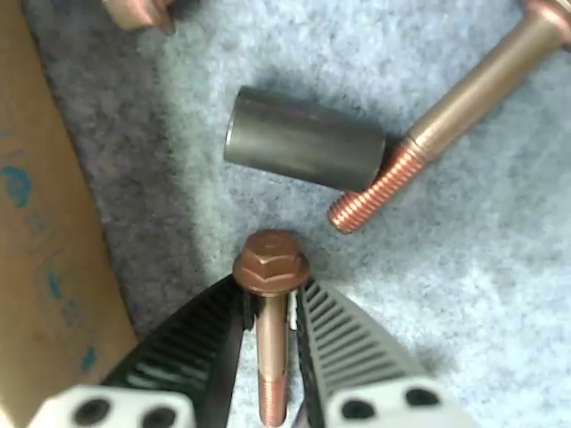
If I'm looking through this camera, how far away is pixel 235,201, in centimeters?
11.0 cm
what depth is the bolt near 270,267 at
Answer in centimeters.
10.1 cm
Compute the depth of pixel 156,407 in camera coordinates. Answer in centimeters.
7.3 cm
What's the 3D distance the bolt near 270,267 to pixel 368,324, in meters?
0.028 m
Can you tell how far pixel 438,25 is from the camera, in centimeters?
9.4 cm
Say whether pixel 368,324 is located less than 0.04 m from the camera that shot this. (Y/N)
N
